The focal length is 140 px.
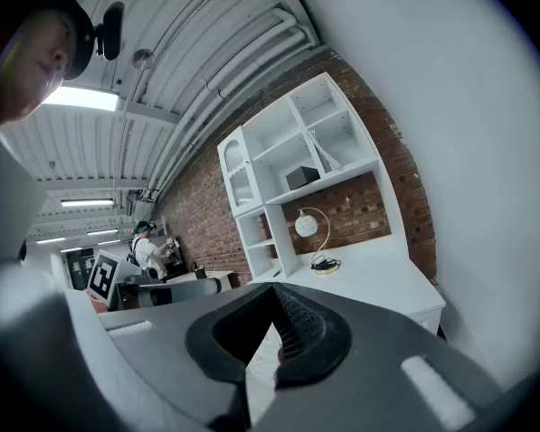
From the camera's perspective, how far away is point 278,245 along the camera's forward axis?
0.876 metres

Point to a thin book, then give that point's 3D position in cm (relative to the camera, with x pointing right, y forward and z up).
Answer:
(322, 152), at (26.9, 63.7, 32.8)

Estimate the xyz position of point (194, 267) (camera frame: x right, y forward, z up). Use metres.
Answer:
(-1.354, 2.192, -0.930)

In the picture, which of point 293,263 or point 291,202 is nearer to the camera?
point 293,263

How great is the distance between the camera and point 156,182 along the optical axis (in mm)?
2295

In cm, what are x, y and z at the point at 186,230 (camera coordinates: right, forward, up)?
(-147.4, 221.6, -26.9)

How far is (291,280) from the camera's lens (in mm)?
794

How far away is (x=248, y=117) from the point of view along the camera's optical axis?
1.274 metres

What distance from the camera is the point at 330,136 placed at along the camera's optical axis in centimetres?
79.2

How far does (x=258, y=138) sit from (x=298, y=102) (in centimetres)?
44.8

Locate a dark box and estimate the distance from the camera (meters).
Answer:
(301,176), 0.702 meters

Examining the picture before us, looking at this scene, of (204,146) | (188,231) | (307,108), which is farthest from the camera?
(188,231)

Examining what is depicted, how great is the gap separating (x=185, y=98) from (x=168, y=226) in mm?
2626

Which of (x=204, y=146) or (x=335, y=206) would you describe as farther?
(x=204, y=146)

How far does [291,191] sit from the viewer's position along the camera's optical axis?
2.548 feet

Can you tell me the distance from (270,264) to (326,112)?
131.0 centimetres

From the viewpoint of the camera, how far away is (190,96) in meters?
1.240

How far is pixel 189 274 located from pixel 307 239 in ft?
6.871

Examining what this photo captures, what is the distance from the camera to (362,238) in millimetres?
838
